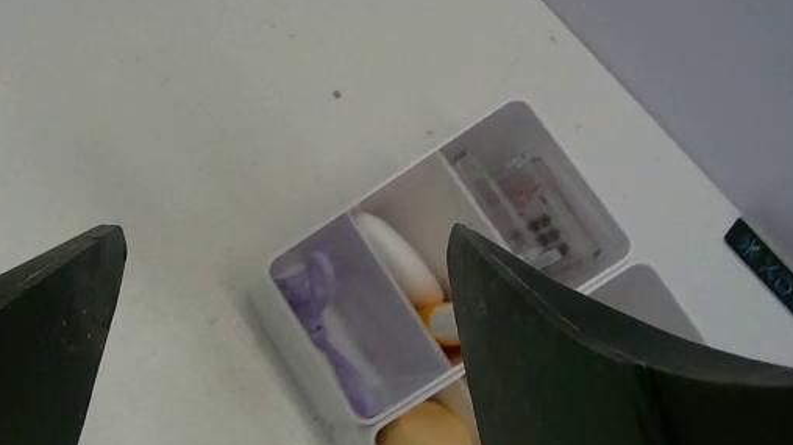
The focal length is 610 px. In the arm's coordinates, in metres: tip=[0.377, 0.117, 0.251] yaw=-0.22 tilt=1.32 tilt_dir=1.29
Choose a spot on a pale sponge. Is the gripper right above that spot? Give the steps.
Pale sponge: at (392, 250)
Going straight down, the gripper lands at: (207, 363)
Offset right in the picture ≈ 0.082 m
Offset up in the picture ≈ 0.047 m
Picture right, in the arm's axes = (cos(yaw), sin(yaw)) = (cos(-0.22), sin(-0.22)) = (0.976, -0.218)
Picture up, in the arm's axes = (-sin(yaw), cos(yaw)) = (0.218, 0.976)
Move = offset right × picture right + offset up × picture up = 0.082 × (0.976, -0.218) + 0.047 × (0.218, 0.976) = (0.090, 0.028) m
New position = tip + move = (0.377, 0.117) + (0.090, 0.028) = (0.467, 0.145) m
Distance to move = √(0.090² + 0.028²) = 0.094 m
Lined up (within 0.02 m)? 0.094 ≥ 0.02, so no
